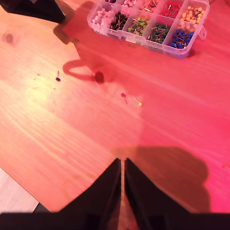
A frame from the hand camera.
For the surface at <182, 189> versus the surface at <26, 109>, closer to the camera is the surface at <182, 189>.
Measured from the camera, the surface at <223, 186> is 8.0 inches away.
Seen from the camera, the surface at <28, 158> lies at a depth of 10.7 inches.
